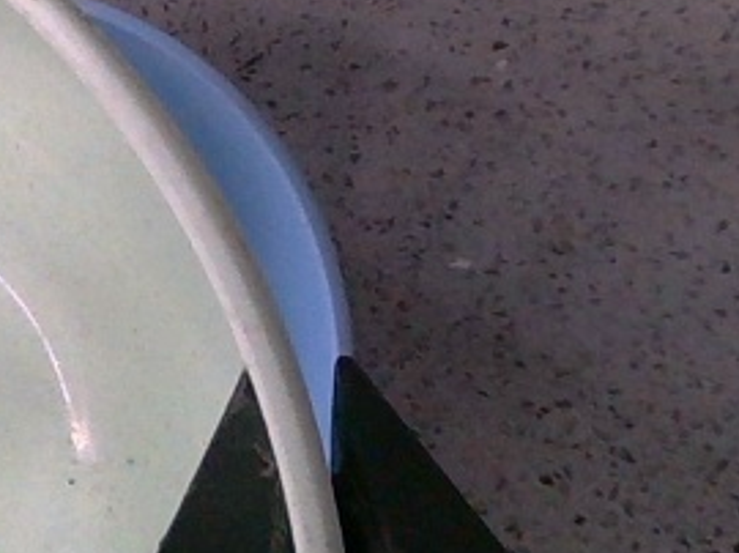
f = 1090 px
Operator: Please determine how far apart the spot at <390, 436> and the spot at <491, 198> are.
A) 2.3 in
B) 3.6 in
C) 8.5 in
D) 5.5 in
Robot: D) 5.5 in
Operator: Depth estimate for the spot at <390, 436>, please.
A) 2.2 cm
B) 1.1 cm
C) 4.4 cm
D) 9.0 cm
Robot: D) 9.0 cm
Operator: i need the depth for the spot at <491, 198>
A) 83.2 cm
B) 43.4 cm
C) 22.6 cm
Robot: C) 22.6 cm
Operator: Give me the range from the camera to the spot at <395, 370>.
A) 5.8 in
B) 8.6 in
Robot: B) 8.6 in
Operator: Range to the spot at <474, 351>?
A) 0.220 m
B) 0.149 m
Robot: A) 0.220 m
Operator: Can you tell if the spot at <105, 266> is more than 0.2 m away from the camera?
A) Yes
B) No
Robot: B) No
